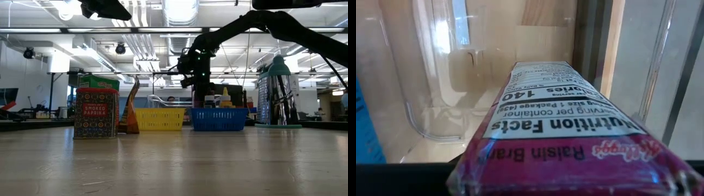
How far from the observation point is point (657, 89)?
0.191 metres

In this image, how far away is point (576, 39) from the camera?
6.15 inches

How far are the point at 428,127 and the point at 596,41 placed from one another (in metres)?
0.170

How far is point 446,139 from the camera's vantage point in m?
0.174

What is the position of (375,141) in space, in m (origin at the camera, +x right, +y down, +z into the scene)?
(-0.135, 0.038, 0.155)

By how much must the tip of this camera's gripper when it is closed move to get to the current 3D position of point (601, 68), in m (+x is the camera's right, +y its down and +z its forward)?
(0.053, -0.044, 0.047)

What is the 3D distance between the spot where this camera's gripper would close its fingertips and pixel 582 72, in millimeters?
74

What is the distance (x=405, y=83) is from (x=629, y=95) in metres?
0.216

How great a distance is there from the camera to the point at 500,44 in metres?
0.152

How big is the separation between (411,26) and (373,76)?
5.3cm

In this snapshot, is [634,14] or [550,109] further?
[634,14]

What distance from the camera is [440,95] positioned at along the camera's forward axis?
0.159 meters

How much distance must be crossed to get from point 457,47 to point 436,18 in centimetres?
2.6

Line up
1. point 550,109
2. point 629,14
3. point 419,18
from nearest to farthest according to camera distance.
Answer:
1. point 550,109
2. point 419,18
3. point 629,14

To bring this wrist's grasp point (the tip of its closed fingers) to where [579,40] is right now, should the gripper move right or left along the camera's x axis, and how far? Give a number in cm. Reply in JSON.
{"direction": "right", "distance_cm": 3.3}

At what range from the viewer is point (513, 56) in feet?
0.513

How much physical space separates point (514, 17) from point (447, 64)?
69 mm

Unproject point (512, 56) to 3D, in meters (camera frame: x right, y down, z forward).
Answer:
(-0.015, -0.037, 0.156)

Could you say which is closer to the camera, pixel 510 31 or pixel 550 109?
pixel 550 109

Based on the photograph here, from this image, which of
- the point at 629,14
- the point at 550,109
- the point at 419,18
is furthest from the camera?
the point at 629,14

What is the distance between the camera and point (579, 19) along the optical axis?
0.149 meters

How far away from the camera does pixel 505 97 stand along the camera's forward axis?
8.4cm

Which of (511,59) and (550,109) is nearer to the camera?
(550,109)

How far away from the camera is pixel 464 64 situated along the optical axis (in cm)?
15.3

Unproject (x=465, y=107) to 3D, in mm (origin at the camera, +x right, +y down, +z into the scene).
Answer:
(-59, 9, 166)

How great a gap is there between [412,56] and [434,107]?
0.048 m

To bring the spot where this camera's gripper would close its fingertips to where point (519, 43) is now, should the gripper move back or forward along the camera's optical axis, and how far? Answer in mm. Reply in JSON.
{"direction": "forward", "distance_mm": 44}
